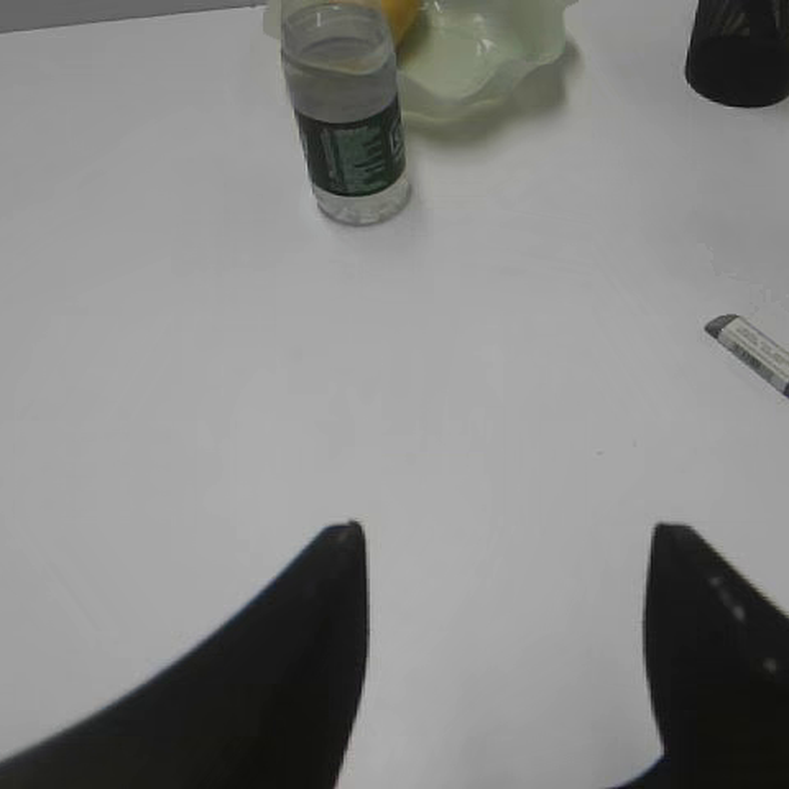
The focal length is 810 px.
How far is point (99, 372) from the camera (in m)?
0.426
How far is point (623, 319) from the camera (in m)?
0.447
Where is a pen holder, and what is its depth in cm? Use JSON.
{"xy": [747, 48], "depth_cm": 53.0}
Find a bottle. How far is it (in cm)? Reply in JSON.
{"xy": [339, 53], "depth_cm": 41.1}
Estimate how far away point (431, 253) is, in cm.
47.7
